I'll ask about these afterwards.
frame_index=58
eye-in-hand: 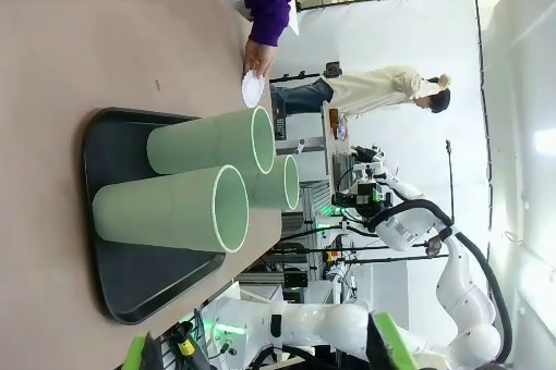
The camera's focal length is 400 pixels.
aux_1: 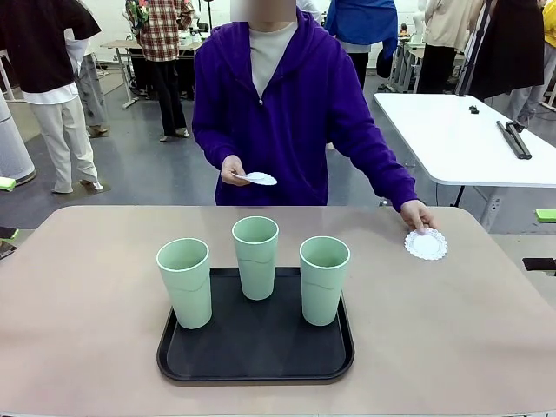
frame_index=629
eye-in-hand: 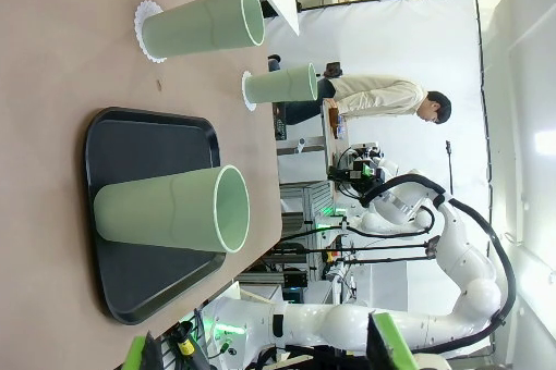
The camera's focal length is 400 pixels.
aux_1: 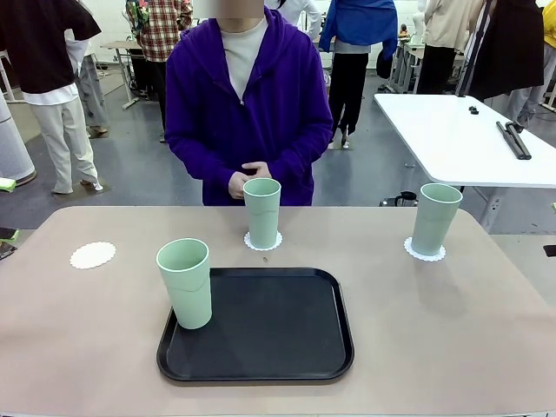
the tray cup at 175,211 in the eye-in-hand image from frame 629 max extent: 0.172 metres
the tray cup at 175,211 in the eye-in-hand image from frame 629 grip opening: 0.073 metres
